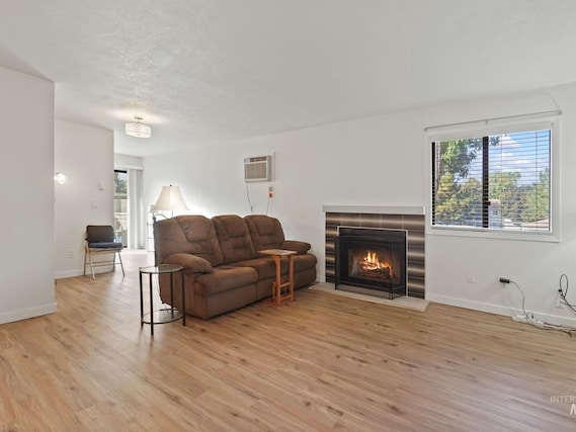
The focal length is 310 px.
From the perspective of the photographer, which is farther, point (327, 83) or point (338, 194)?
point (338, 194)

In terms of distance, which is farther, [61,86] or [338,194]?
[338,194]

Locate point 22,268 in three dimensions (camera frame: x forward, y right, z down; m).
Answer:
(3.31, -2.74, 0.54)

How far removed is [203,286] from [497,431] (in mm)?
2606

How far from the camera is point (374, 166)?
4.30 m

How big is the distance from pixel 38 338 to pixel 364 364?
286 centimetres

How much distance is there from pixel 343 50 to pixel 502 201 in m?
2.50

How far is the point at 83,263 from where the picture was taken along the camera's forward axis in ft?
18.0

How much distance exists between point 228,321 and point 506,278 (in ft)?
10.2

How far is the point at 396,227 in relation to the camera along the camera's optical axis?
411 centimetres

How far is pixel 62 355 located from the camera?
2.54 metres

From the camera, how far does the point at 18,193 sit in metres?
3.28

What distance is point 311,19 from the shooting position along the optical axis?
212 cm

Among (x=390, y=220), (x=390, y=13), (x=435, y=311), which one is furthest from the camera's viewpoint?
(x=390, y=220)

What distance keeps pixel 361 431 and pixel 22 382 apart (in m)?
2.24

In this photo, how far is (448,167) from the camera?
3804mm

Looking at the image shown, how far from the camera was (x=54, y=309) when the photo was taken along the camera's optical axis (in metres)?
3.53

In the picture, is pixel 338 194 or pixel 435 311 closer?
pixel 435 311

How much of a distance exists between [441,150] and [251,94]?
2454 mm

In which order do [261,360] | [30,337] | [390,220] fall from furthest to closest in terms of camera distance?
[390,220] → [30,337] → [261,360]

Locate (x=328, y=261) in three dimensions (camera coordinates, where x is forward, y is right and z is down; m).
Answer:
(4.78, 0.64, 0.71)

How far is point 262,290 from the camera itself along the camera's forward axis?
3.88 meters

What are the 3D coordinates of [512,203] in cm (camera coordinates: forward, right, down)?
(337, 253, -14)
